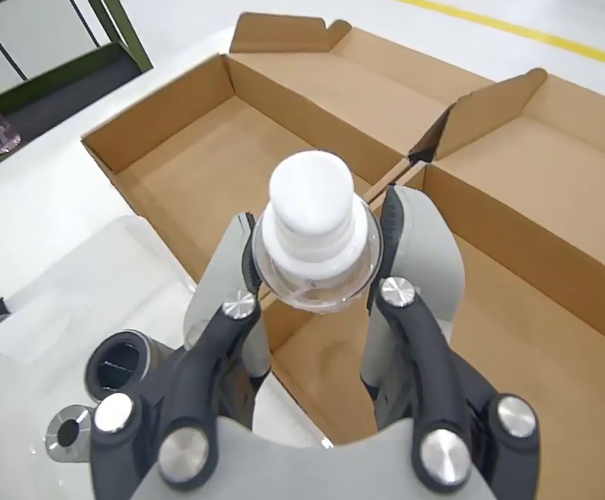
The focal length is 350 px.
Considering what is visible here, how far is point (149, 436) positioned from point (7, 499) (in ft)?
1.153

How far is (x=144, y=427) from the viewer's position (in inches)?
2.90

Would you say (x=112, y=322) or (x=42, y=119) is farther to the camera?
(x=42, y=119)

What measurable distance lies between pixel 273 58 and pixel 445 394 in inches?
20.18

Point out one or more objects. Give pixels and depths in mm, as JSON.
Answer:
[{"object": "bottle", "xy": [309, 203], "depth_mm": 84}]

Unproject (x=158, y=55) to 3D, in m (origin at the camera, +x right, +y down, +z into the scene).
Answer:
(-0.811, -1.073, 1.870)

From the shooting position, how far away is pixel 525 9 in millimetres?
1625

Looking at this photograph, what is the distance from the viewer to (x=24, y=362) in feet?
1.018

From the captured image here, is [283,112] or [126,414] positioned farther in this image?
[283,112]

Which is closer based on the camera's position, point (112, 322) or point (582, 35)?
point (112, 322)

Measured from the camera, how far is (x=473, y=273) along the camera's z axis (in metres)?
0.312

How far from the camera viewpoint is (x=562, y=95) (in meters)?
0.371

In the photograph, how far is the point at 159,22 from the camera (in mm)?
2144

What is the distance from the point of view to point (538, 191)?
281 millimetres

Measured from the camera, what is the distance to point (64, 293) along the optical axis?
0.297 metres

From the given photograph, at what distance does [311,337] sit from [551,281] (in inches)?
8.35

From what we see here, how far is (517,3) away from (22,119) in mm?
2328

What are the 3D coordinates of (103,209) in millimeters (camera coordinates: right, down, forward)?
(-250, -51, 448)
